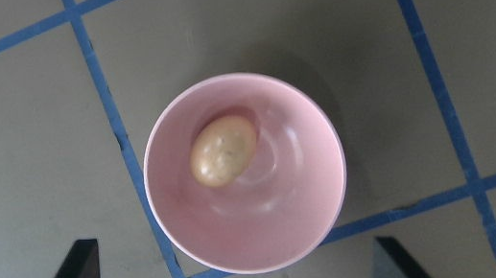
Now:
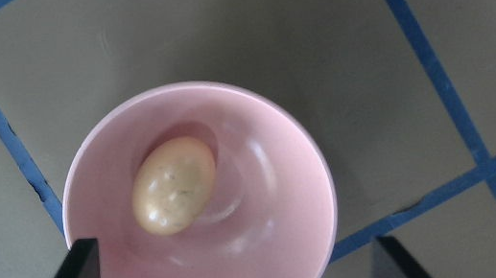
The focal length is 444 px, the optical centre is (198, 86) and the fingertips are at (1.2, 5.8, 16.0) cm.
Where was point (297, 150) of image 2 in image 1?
[323, 139]
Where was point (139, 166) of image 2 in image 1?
[199, 132]
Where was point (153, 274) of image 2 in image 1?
[198, 217]
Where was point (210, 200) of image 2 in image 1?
[248, 169]
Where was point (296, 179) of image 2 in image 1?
[318, 162]
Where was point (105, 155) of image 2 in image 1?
[178, 118]
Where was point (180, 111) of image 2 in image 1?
[237, 97]
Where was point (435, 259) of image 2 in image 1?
[421, 252]
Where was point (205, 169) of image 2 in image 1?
[249, 142]
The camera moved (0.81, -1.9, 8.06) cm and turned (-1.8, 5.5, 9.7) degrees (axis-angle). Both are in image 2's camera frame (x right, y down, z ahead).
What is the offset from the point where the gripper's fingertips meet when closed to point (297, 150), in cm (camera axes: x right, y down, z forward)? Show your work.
In image 1: (323, 139)
Lens distortion: small
With the camera's turn undone = (323, 139) rotated by (1.8, -5.5, -9.7) degrees = (284, 106)
Shift in y = 106 - 150 = -44 px
Pixels from centre = 106 - 86 = 20 px
Depth = (focal length * move down - pixels from centre * move ahead) / shift = (444 * (-1.9) - 20 * 8.06) / (-44) = (-843.6 - 161.2) / (-44) = -1004.8 / (-44) = 22.8 cm
Right of the camera = (x - centre x) * depth / focal length = (297 - 198) * 22.8 / 444 = 5.1 cm
Down from the camera = (y - centre y) * depth / focal length = (150 - 86) * 22.8 / 444 = 3.3 cm
From the fingertips = (right, down, depth) - fingertips = (5.1, 3.3, 22.8) - (1.2, 5.8, 16.0) = (3.9, -2.5, 6.8) cm
Would the fingertips close on that exact spot? no
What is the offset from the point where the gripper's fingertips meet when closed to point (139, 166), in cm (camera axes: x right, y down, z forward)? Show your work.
In image 1: (199, 132)
Lens distortion: small
With the camera's turn undone = (199, 132) rotated by (1.8, -5.5, -9.7) degrees = (163, 121)
Shift in y = 121 - 166 = -45 px
Pixels from centre = 121 - 86 = 35 px
Depth = (focal length * move down - pixels from centre * move ahead) / shift = (444 * (-1.9) - 35 * 8.06) / (-45) = (-843.6 - 282.1) / (-45) = -1125.7 / (-45) = 25.0 cm
Right of the camera = (x - centre x) * depth / focal length = (139 - 198) * 25.0 / 444 = -3.3 cm
Down from the camera = (y - centre y) * depth / focal length = (166 - 86) * 25.0 / 444 = 4.5 cm
From the fingertips = (right, down, depth) - fingertips = (-3.3, 4.5, 25.0) - (1.2, 5.8, 16.0) = (-4.5, -1.3, 9.0) cm
Would the fingertips close on that exact spot? no
